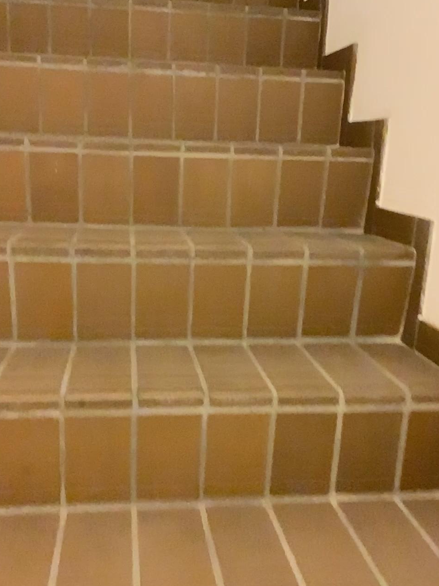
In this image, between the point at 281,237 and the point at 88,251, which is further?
the point at 281,237

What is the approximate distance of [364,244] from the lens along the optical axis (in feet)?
4.68

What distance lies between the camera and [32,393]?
1.13 meters

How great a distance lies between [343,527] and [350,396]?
198mm

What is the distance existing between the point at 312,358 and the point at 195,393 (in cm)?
28

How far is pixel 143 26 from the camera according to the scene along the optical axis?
6.74 feet

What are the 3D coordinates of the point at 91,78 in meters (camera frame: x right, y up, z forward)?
(-0.32, 0.53, 1.86)

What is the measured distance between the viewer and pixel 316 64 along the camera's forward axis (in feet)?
6.49

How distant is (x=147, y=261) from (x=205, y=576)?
560 mm

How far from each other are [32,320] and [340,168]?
0.73 m

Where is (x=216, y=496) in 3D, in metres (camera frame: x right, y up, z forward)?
(-0.01, -0.31, 1.11)

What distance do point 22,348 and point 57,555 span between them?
0.47m

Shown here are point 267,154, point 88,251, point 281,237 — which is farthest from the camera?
point 267,154

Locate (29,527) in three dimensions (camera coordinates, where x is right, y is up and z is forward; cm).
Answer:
(-27, -33, 104)

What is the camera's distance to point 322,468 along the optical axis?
3.79ft

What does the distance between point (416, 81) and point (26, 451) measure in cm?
98

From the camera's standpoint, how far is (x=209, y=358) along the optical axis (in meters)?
1.31

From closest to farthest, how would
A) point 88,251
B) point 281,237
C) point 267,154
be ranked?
1. point 88,251
2. point 281,237
3. point 267,154

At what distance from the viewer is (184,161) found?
156cm

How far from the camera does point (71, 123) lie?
173 cm

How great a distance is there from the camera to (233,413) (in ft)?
3.62
